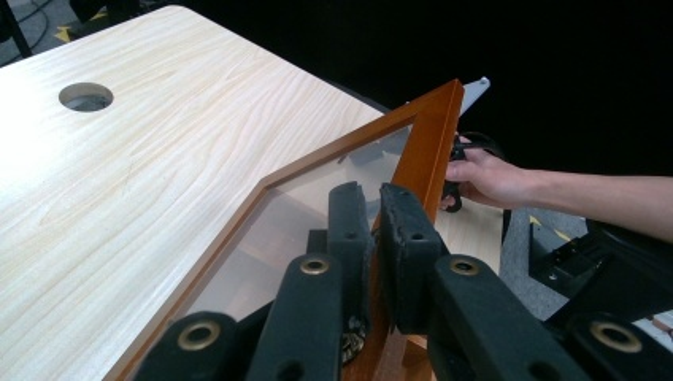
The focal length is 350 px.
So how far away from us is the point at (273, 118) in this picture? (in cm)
46.3 cm
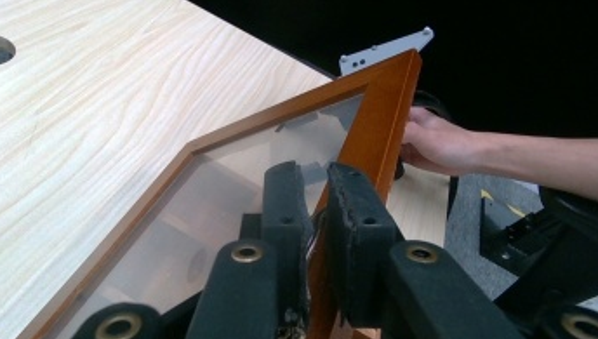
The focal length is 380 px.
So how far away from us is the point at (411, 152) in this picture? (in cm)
41.4 cm
